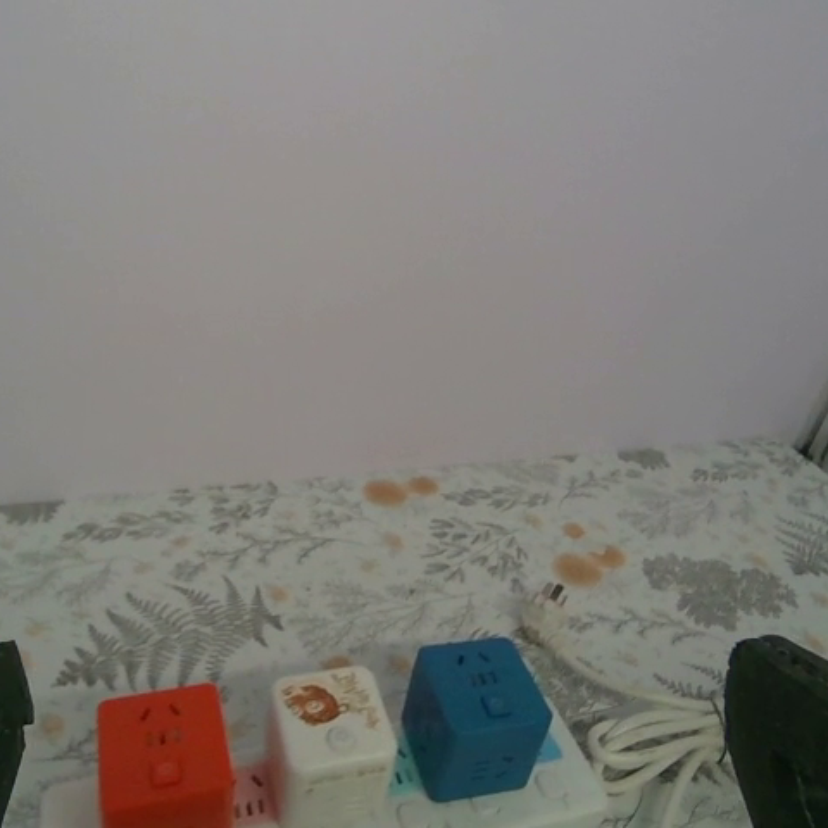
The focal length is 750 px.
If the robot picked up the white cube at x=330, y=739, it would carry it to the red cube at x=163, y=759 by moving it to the left in the frame.
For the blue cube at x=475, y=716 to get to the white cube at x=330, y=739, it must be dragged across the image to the left.
